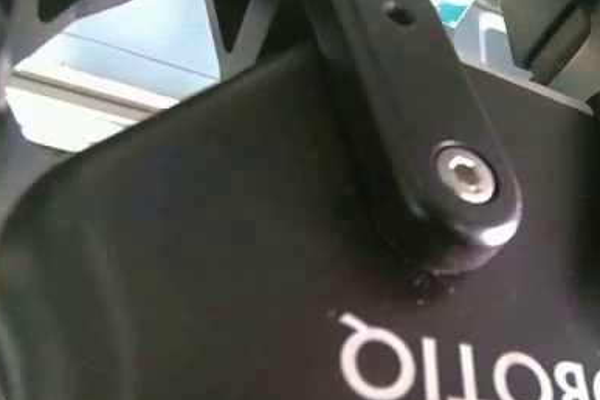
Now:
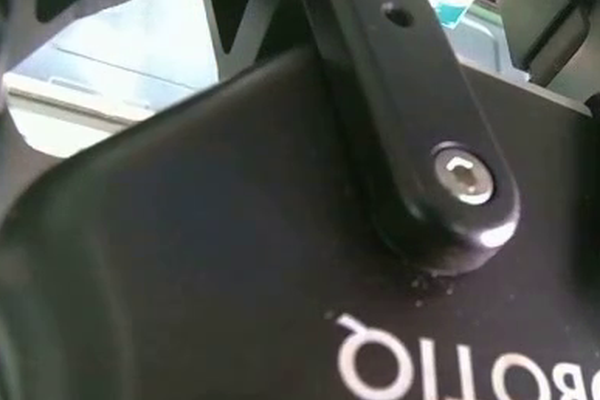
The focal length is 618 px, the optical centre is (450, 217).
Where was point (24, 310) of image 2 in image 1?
on the gripper
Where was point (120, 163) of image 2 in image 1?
on the gripper
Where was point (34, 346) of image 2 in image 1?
on the gripper
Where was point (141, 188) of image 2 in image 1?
on the gripper
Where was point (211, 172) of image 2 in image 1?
on the gripper
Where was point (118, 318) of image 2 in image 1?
on the gripper
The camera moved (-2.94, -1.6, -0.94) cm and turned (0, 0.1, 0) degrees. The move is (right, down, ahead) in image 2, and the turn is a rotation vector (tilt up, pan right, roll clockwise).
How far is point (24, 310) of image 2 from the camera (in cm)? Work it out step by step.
In image 1: it moves with the camera, so can't triangulate
Depth ≈ 6.7 cm
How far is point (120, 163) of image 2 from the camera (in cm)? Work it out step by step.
In image 1: it moves with the camera, so can't triangulate
Depth ≈ 7.2 cm
